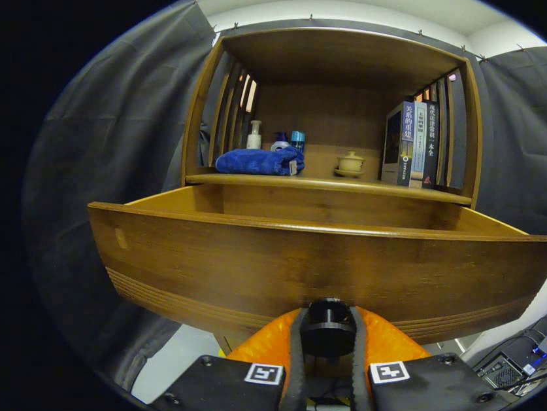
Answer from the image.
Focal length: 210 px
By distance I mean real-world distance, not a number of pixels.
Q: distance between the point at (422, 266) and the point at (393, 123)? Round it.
~54 centimetres

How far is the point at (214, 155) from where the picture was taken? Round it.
The point at (214, 155) sits about 51 centimetres away.

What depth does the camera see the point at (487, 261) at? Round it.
It's 9 centimetres away.

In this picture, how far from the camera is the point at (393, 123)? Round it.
Somewhere near 49 centimetres.

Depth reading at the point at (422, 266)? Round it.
11 centimetres or so.

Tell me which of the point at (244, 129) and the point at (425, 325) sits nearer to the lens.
The point at (425, 325) sits closer.

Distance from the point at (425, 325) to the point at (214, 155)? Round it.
Roughly 54 centimetres.

